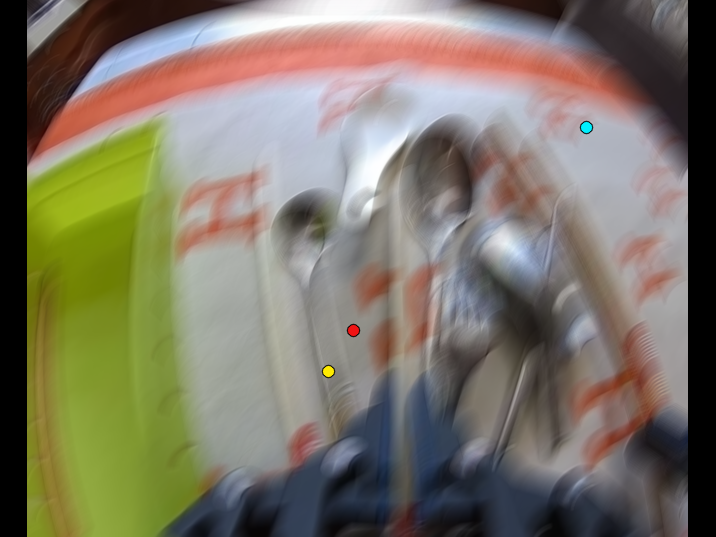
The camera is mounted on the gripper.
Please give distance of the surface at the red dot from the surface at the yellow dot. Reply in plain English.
Close to 2.1 centimetres.
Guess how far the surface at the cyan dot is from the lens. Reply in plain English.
The depth is 24.0 centimetres.
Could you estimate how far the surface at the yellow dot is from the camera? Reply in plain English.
The surface at the yellow dot sits about 13.7 centimetres away.
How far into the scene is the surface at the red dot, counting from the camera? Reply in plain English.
Depth: 14.7 centimetres.
